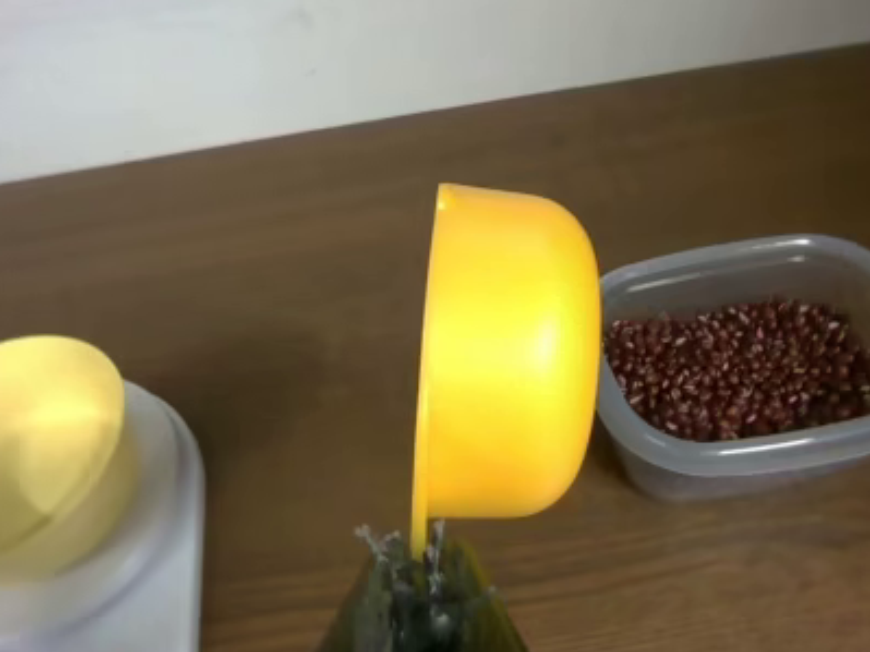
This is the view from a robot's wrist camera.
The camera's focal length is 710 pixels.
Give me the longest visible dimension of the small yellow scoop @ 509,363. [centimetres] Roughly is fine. Approximately 5 centimetres.
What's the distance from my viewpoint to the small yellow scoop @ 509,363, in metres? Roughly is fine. The small yellow scoop @ 509,363 sits about 0.09 metres away.
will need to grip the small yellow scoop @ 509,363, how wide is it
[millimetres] Close to 25 millimetres.
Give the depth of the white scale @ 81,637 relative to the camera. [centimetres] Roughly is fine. Depth: 31 centimetres.
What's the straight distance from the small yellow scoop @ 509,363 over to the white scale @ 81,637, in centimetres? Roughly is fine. approx 30 centimetres
